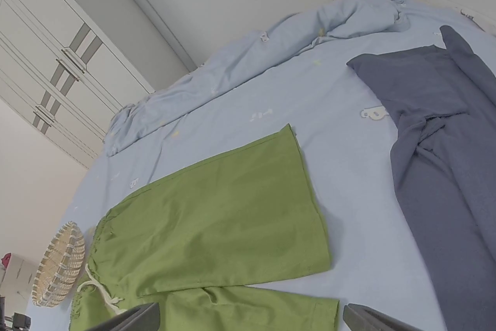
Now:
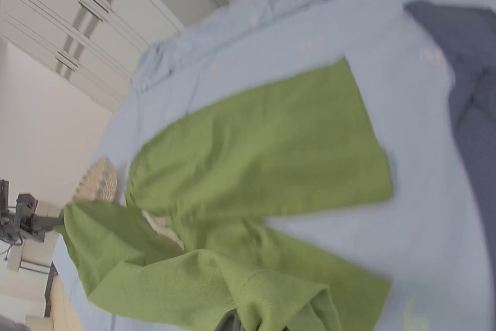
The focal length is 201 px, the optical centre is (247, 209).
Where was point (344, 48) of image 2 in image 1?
[291, 116]
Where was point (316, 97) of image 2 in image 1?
[262, 168]
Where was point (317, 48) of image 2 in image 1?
[266, 117]
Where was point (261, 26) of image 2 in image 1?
[220, 94]
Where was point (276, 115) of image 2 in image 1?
[226, 187]
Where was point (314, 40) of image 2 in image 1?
[264, 107]
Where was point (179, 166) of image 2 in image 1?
[139, 237]
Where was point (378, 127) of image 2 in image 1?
[319, 193]
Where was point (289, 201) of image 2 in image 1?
[236, 275]
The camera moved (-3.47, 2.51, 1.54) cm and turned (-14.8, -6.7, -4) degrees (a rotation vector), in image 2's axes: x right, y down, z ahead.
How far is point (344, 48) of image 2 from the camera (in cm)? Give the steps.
Match in image 1: (291, 116)
Lens distortion: too large to triangulate
Estimated depth ≈ 26.5 cm
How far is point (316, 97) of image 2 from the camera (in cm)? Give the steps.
Match in image 1: (262, 168)
Lens distortion: too large to triangulate
Estimated depth ≈ 25.1 cm
